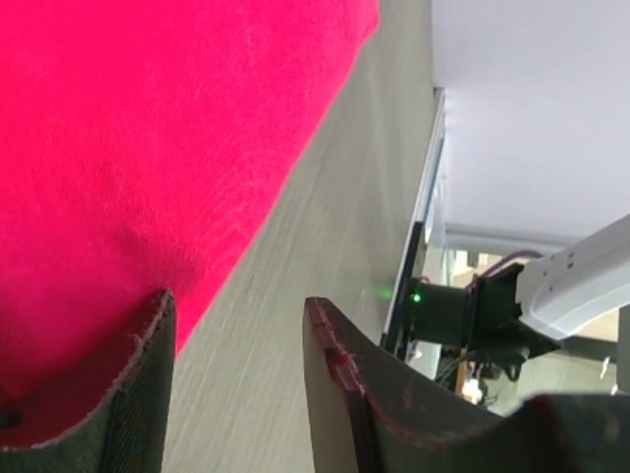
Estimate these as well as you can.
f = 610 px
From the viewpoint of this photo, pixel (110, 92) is 13 centimeters away.
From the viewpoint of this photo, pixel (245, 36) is 18 centimeters away.
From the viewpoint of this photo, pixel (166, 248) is 15 centimeters away.
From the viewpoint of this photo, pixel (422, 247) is 71 centimeters away.
